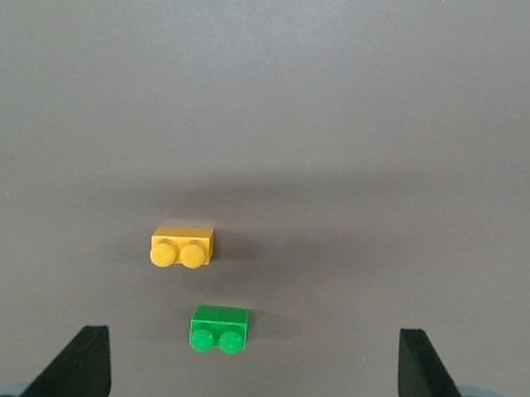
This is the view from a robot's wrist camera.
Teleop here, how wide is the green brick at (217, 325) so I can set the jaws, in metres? ~0.061 m
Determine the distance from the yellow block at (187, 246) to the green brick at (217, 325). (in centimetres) ~9.9 cm
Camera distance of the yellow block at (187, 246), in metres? ~0.517 m
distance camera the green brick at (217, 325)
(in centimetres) ~53.9 cm
